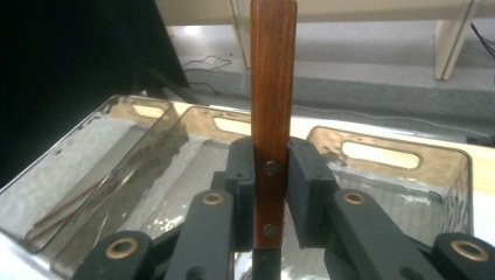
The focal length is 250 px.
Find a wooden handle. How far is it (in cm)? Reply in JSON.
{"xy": [273, 13], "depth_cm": 7.4}
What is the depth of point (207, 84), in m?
1.79
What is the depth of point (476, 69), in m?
1.35
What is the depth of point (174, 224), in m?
0.34
